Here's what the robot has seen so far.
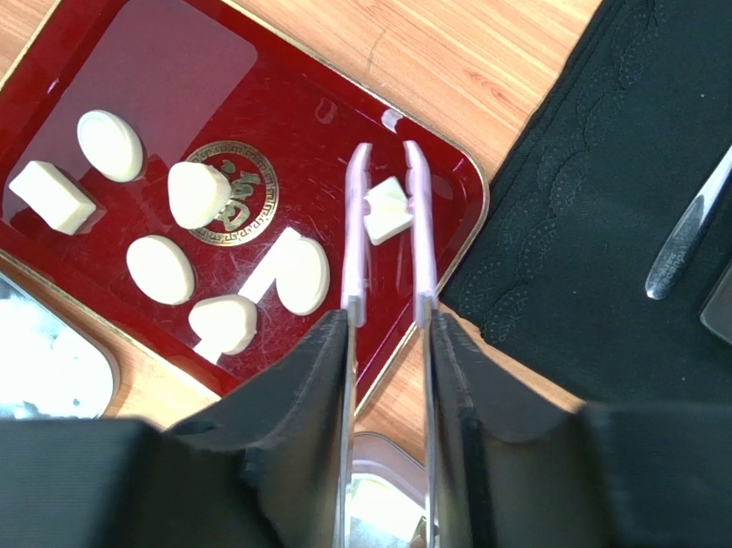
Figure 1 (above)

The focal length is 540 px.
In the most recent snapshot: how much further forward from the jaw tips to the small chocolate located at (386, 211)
~0.104 m.
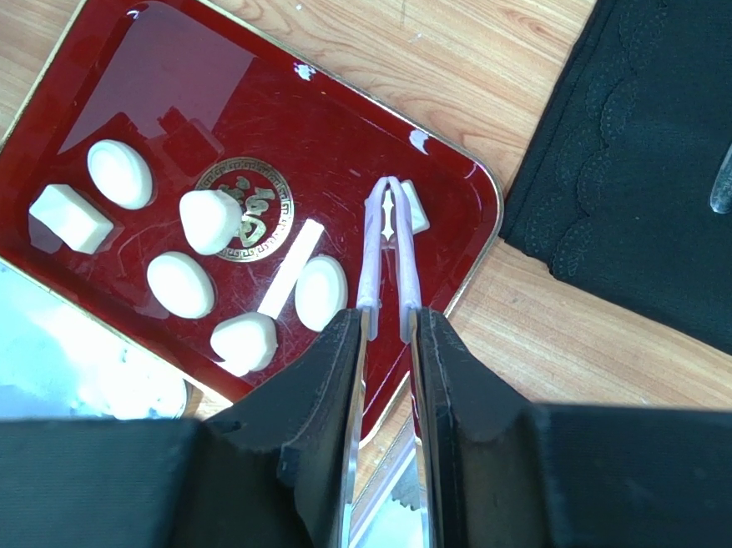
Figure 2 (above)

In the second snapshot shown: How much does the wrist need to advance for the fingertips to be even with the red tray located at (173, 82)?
~0.173 m.
